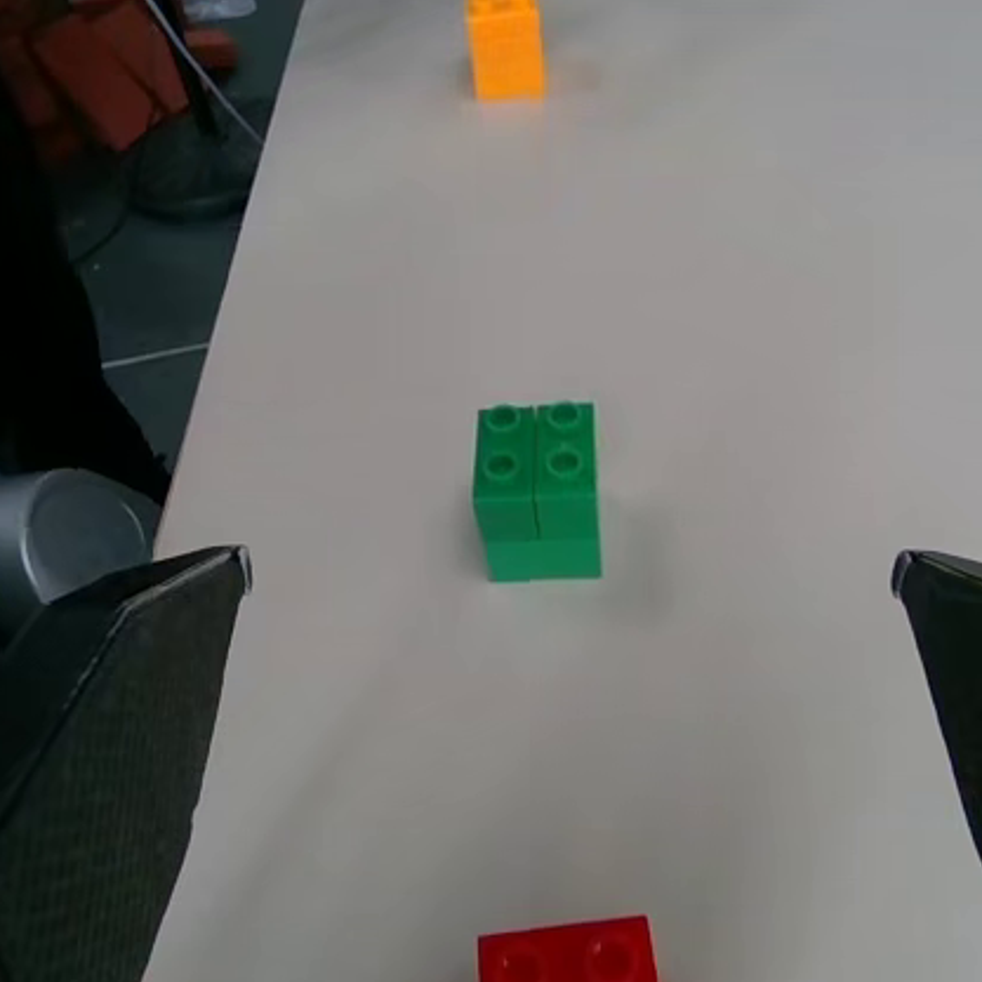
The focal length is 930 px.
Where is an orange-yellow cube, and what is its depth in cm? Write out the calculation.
Pixel: (500, 8)
Edge pixels: (470, 40), (540, 32)
Size in pixels = √((540 - 470)² + (40 - 32)²) = 70 px
True size ≈ 3.1 cm
Depth = focal length · true size / size in pixels = 930 · 3.1 / 70 = 41.2 cm
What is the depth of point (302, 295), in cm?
35.2
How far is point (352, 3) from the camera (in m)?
0.518
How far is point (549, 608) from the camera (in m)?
0.247
